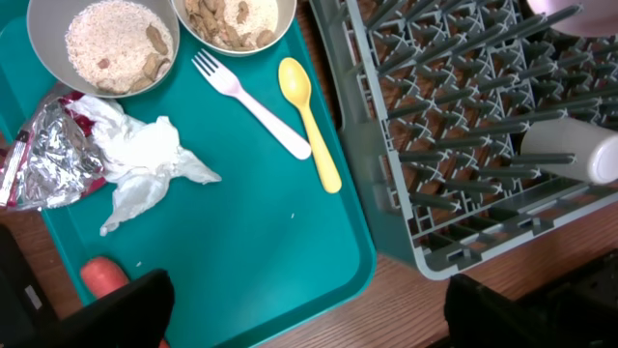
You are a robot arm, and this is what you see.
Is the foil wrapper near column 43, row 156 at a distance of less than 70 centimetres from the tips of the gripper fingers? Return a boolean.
True
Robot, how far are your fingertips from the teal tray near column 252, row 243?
270 millimetres
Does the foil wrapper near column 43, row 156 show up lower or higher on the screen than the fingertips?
Higher
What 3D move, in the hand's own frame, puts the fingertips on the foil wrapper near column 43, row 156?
Left by 234 millimetres, down by 34 millimetres, forward by 182 millimetres
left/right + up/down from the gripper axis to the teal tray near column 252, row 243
Left by 64 millimetres, down by 152 millimetres
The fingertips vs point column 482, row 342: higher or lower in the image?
Higher
